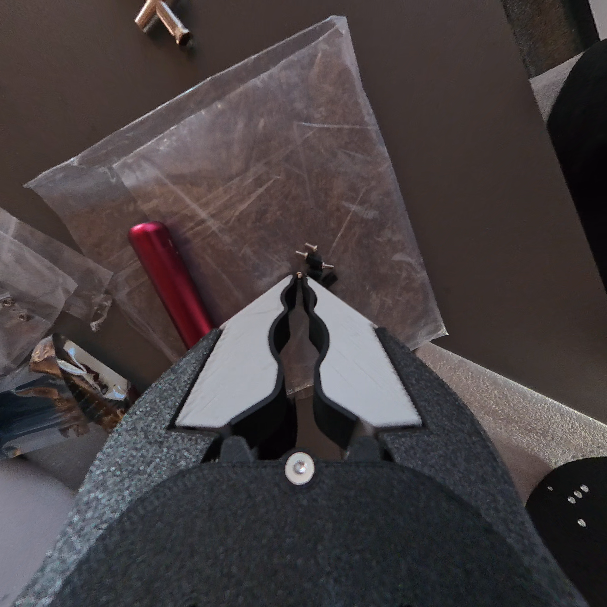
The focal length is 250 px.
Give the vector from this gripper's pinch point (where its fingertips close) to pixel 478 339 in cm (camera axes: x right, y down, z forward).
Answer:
(11.8, 3.9, 1.9)

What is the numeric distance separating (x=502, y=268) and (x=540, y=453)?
157mm

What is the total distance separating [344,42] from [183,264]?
13.5cm

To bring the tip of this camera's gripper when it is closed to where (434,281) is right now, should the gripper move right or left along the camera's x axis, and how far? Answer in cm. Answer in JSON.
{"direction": "right", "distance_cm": 8.2}

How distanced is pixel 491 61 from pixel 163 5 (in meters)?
0.157

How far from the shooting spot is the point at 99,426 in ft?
0.521

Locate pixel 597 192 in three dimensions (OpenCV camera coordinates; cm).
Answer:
(27.6, -10.4, 23.9)

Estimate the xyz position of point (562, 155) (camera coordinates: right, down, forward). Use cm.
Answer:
(26.9, -15.3, 26.4)

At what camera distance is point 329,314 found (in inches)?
4.07

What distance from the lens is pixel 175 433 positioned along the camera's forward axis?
61mm

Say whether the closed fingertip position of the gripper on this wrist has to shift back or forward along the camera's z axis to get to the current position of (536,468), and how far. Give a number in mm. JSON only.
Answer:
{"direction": "forward", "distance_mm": 50}

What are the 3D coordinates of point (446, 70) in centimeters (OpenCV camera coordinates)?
(7.2, -11.8, 12.9)

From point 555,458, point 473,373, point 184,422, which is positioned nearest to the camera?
point 184,422

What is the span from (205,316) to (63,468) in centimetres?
13.7

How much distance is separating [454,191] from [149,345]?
8.13 inches

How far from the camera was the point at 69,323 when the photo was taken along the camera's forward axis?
15.6cm

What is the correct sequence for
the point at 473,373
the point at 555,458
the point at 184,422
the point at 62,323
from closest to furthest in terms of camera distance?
the point at 184,422, the point at 62,323, the point at 473,373, the point at 555,458

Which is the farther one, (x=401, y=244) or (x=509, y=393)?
(x=509, y=393)

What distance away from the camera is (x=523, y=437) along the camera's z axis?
0.636 feet

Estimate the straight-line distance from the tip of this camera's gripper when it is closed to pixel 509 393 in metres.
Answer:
0.170

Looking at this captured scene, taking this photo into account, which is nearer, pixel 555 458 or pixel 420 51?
pixel 420 51

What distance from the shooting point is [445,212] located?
0.490 ft

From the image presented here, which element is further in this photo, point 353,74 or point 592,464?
point 592,464

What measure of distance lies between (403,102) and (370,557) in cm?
17.6

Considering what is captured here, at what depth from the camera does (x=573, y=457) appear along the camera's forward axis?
0.662 feet

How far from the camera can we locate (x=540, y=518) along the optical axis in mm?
200

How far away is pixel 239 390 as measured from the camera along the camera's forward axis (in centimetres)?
7.2
